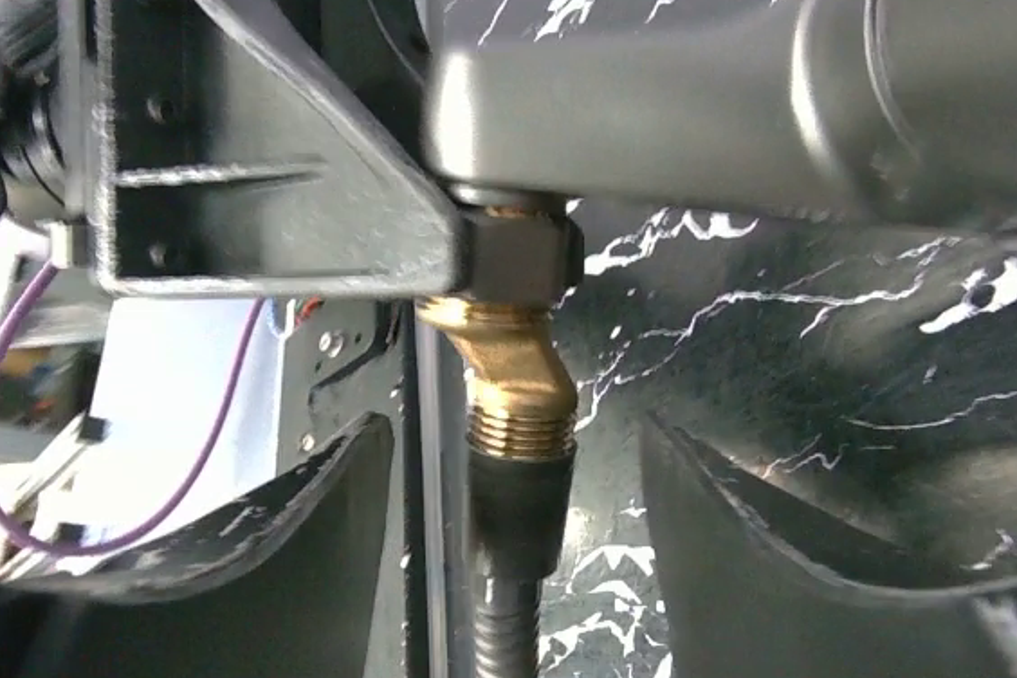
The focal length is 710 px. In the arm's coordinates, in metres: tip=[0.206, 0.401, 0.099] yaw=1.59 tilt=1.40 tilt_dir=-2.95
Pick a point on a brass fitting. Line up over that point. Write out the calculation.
Brass fitting: at (522, 392)
Where the gripper would land: (724, 486)
Error right in the image ≈ 0.018 m, after correcting for the viewing angle (in raw pixels, the point is left of the landing spot)
Error up in the image ≈ -0.002 m
Image right, in the arm's axes = (cos(yaw), sin(yaw)) = (cos(1.59), sin(1.59)) = (-0.019, 1.000)
Image up, in the arm's axes = (-sin(yaw), cos(yaw)) = (-1.000, -0.019)
Move = error right * image right + error up * image up = 0.018 * (-0.019, 1.000) + (-0.002) * (-1.000, -0.019) = (0.002, 0.018) m
New position = tip + move = (0.206, 0.401) + (0.002, 0.018) = (0.208, 0.419) m
Distance to move = sqrt(0.002^2 + 0.018^2) = 0.018 m
Lined up to begin with (within 0.02 m)? 0.018 < 0.02, so yes
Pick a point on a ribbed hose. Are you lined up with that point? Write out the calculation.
Ribbed hose: at (505, 630)
Where the gripper would land: (724, 486)
Error right in the image ≈ -0.006 m
Error up in the image ≈ -0.041 m
Image right, in the arm's axes = (cos(yaw), sin(yaw)) = (cos(1.59), sin(1.59)) = (-0.019, 1.000)
Image up, in the arm's axes = (-sin(yaw), cos(yaw)) = (-1.000, -0.019)
Move = error right * image right + error up * image up = -0.006 * (-0.019, 1.000) + (-0.041) * (-1.000, -0.019) = (0.041, -0.005) m
New position = tip + move = (0.206, 0.401) + (0.041, -0.005) = (0.247, 0.396) m
Distance to move = sqrt(0.041^2 + (-0.005)^2) = 0.041 m
Lined up (within 0.02 m)? 0.041 >= 0.02, so no
